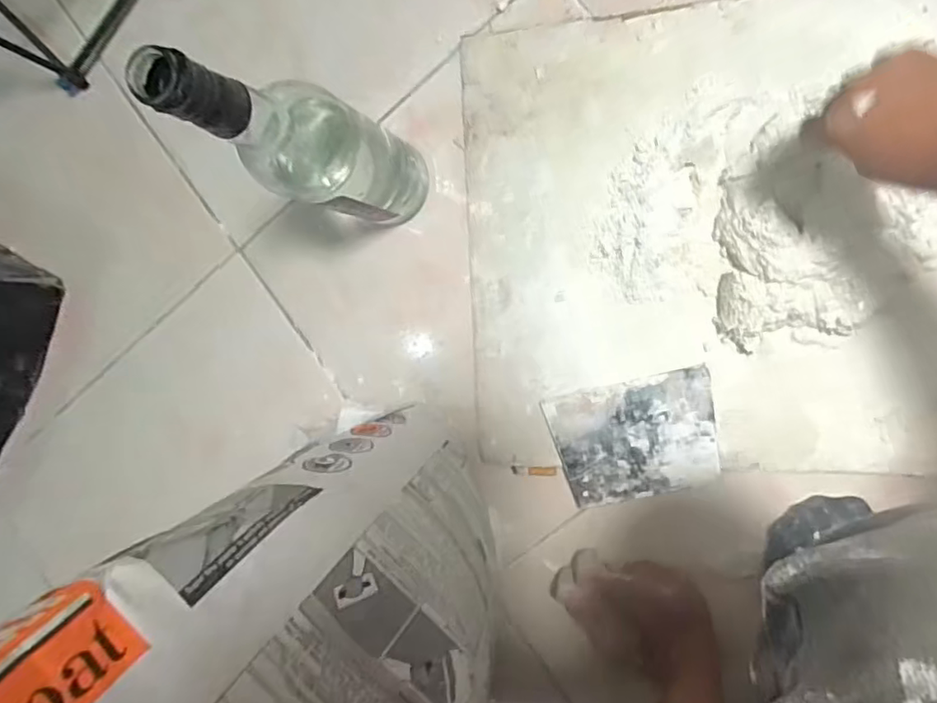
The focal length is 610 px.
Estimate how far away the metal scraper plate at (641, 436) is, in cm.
52.2
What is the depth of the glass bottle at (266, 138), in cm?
42.9
